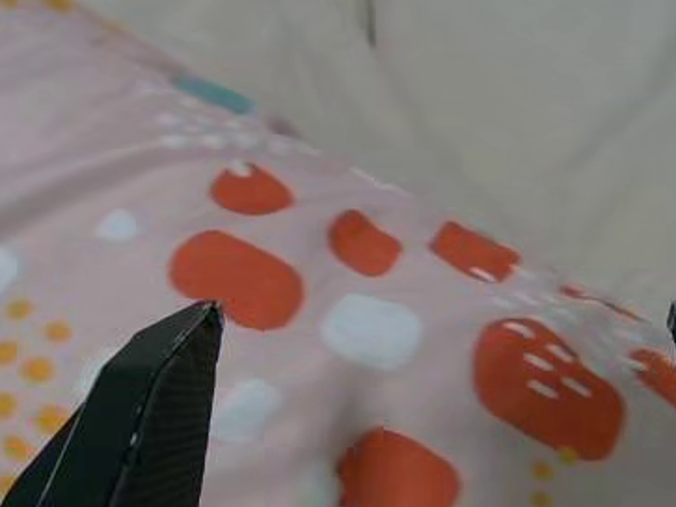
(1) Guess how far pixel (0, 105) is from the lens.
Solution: around 24.4 centimetres
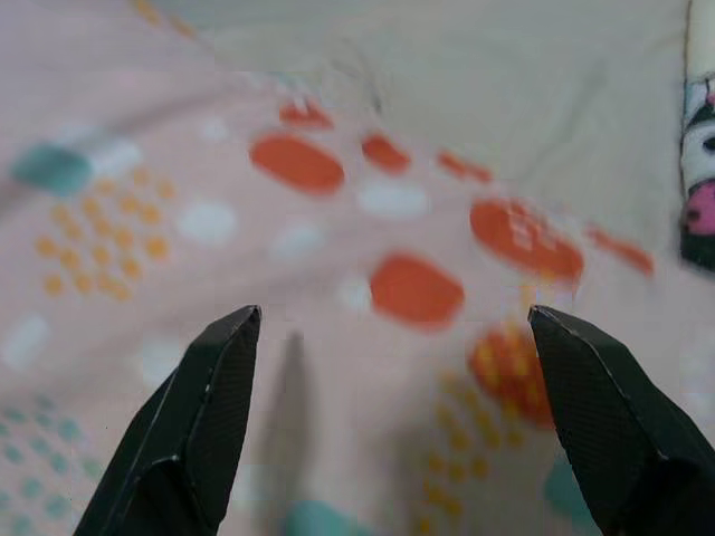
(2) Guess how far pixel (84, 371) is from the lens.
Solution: around 13.5 centimetres
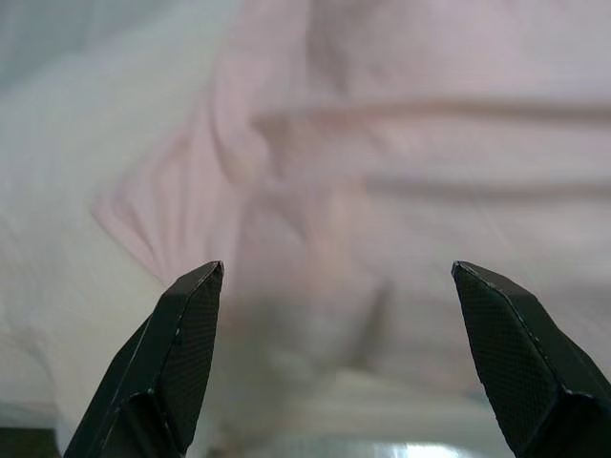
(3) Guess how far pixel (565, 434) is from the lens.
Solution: around 6.9 centimetres
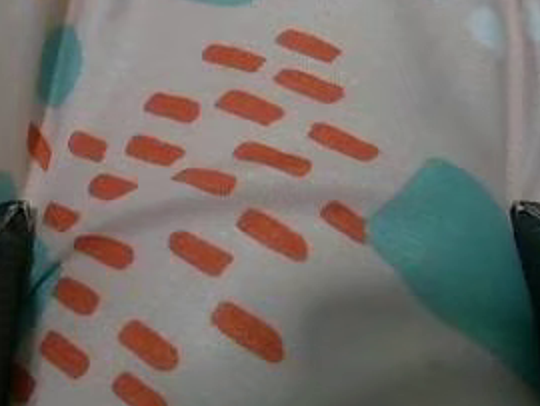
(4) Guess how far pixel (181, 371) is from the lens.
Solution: around 8.4 centimetres
